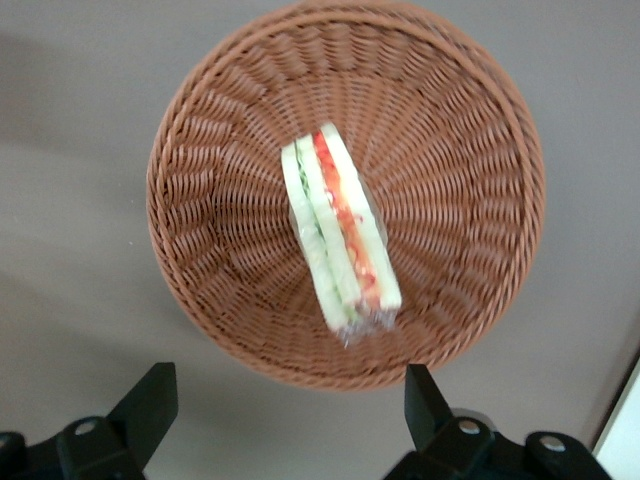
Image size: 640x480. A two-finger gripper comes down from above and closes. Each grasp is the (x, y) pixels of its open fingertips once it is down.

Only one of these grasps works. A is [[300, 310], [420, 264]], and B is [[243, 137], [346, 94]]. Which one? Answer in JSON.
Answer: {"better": "A", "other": "misses"}

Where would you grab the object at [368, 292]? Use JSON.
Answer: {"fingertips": [[291, 285], [409, 237]]}

